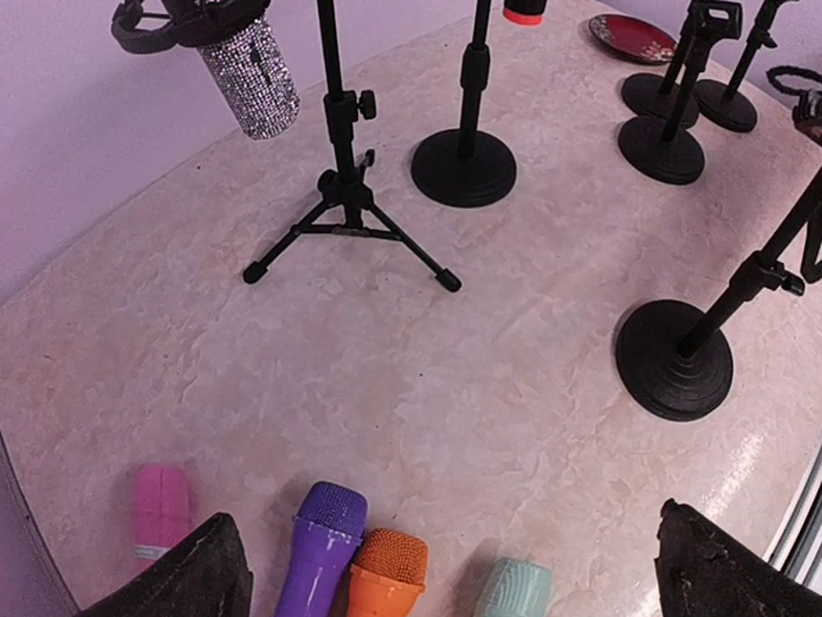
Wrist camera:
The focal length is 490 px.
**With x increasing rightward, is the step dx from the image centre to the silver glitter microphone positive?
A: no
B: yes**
A

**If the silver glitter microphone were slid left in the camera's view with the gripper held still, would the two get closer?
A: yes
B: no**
B

